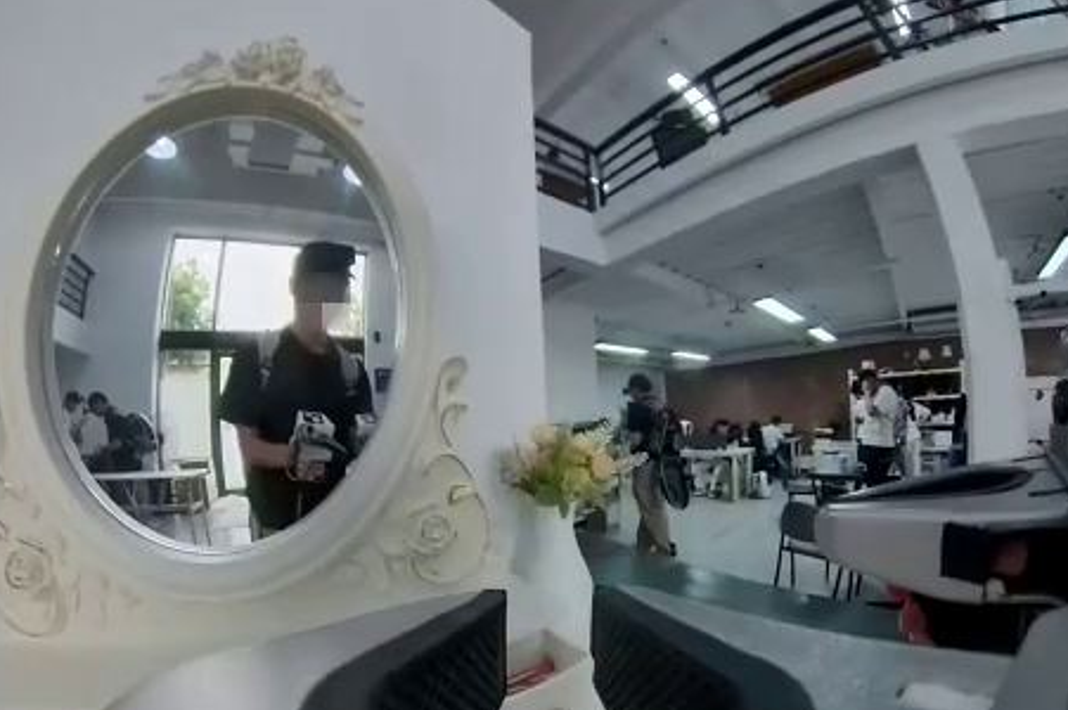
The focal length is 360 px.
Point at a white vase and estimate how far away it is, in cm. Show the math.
Position in the image: (545, 554)
Edges: (525, 584), (586, 565)
Apparent size = sqrt((586 - 525)^2 + (584 - 565)^2) = 64 px
Actual size: about 9.3 cm
Distance from the camera = focal length * actual size / apparent size = 360 * 9.3 / 64 = 52.3 cm
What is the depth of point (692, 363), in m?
5.185
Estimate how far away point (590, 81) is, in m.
3.208
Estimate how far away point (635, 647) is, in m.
0.078
